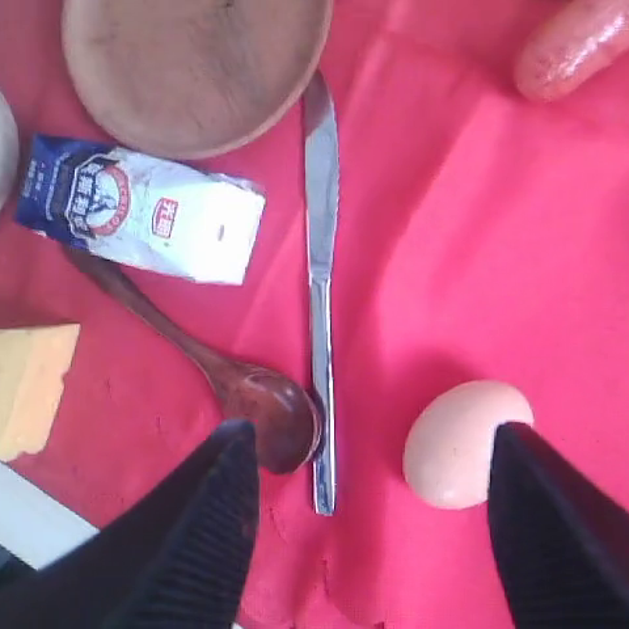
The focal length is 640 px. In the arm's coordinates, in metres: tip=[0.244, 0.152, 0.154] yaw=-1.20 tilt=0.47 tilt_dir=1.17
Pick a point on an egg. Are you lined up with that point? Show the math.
Egg: pixel (447, 455)
Where the gripper would land: (497, 357)
Offset right in the picture ~ -0.013 m
Offset up in the picture ~ -0.033 m
Picture right, in the arm's axes = (cos(yaw), sin(yaw)) = (cos(-1.20), sin(-1.20)) = (0.362, -0.932)
Picture up, in the arm's axes = (-sin(yaw), cos(yaw)) = (0.932, 0.362)
Move = offset right * picture right + offset up * picture up = -0.013 * (0.362, -0.932) + (-0.033) * (0.932, 0.362) = (-0.035, 0.000) m
Goal = tip + move = (0.244, 0.152) + (-0.035, 0.000) = (0.209, 0.152) m
Length of the move = sqrt((-0.035)**2 + 0.000**2) = 0.035 m
Lined up (within 0.02 m)? 0.035 >= 0.02, so no
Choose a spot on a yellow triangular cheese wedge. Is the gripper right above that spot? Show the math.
Yellow triangular cheese wedge: pixel (13, 367)
Where the gripper would land: (497, 357)
Offset right in the picture ~ -0.227 m
Offset up in the picture ~ -0.015 m
Picture right, in the arm's axes = (cos(yaw), sin(yaw)) = (cos(-1.20), sin(-1.20)) = (0.362, -0.932)
Picture up, in the arm's axes = (-sin(yaw), cos(yaw)) = (0.932, 0.362)
Move = offset right * picture right + offset up * picture up = -0.227 * (0.362, -0.932) + (-0.015) * (0.932, 0.362) = (-0.096, 0.206) m
Goal = tip + move = (0.244, 0.152) + (-0.096, 0.206) = (0.148, 0.358) m
Length of the move = sqrt((-0.096)**2 + 0.206**2) = 0.227 m
Lined up (within 0.02 m)? 0.227 >= 0.02, so no
